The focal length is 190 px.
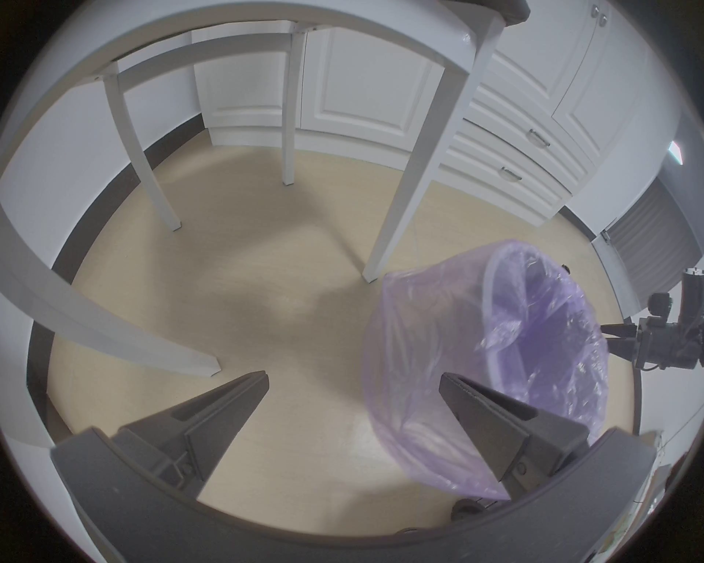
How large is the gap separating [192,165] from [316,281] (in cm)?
66.7

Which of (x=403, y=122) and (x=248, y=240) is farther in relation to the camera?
(x=403, y=122)

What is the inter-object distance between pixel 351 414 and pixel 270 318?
8.15 inches

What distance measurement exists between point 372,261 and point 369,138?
19.68 inches

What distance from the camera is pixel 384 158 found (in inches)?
24.25

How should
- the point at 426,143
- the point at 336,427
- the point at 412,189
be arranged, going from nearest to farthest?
the point at 426,143 < the point at 412,189 < the point at 336,427

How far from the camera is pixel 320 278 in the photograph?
14.52 inches

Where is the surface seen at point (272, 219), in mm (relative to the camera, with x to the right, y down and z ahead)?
(-188, -151, 423)

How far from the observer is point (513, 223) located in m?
0.66

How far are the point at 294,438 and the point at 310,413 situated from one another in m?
0.05

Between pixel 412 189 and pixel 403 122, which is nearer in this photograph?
pixel 412 189

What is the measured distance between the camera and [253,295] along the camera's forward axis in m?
0.33

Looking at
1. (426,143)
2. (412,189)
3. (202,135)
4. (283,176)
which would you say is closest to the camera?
(426,143)

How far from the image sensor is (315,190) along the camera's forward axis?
0.50 m

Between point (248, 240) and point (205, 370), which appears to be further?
point (248, 240)

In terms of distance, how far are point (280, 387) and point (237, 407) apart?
0.781ft

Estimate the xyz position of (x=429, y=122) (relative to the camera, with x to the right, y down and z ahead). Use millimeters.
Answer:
(74, -151, 139)

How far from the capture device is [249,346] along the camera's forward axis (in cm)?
28.2

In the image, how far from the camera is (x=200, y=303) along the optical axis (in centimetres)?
29.7

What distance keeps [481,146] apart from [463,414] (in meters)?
0.79

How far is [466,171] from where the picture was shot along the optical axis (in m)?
0.59

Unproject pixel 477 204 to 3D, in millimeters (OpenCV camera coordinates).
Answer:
(515, -315, 656)

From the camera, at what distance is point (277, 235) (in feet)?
1.32
